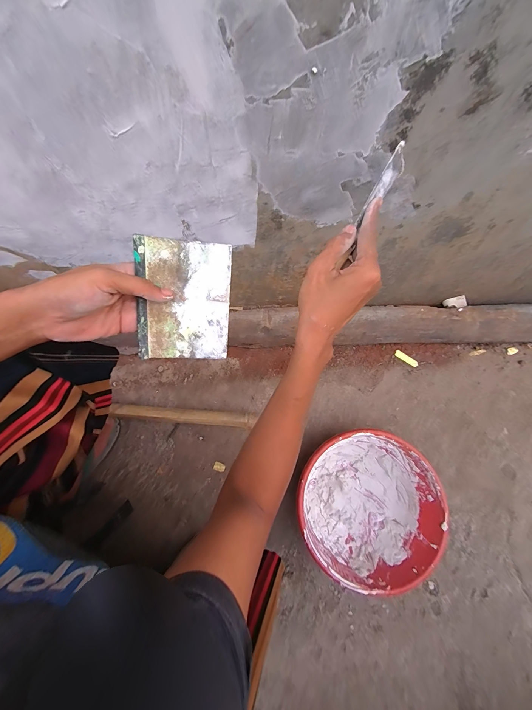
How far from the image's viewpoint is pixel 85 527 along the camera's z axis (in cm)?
46.3

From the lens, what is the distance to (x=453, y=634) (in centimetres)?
49.2

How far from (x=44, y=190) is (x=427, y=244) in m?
0.52

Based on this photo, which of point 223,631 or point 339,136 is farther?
point 339,136

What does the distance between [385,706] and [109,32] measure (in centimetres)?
94.7

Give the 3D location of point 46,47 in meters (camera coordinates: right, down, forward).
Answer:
(-0.162, -0.227, 0.200)

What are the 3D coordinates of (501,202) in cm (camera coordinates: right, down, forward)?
(30.0, -19.4, 34.5)

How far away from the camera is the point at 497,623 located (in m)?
0.49

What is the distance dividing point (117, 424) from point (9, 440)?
0.904ft

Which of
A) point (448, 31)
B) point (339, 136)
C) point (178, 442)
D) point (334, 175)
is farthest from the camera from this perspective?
point (178, 442)

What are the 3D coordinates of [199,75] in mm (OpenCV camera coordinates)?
(-53, -224, 218)

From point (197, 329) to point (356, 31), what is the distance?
0.865 ft

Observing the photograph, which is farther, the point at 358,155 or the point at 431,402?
the point at 431,402

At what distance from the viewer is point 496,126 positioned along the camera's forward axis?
260 mm

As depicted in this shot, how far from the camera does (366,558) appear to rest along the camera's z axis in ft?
1.66

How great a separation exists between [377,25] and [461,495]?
727mm

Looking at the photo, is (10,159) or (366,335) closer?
(10,159)

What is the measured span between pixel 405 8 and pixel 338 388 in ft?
1.77

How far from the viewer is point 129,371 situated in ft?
2.04

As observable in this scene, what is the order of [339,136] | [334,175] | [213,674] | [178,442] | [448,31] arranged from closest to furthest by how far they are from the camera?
1. [213,674]
2. [448,31]
3. [339,136]
4. [334,175]
5. [178,442]

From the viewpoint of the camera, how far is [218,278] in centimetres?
27.5

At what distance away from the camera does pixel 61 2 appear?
0.18 metres

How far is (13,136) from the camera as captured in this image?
0.843 ft
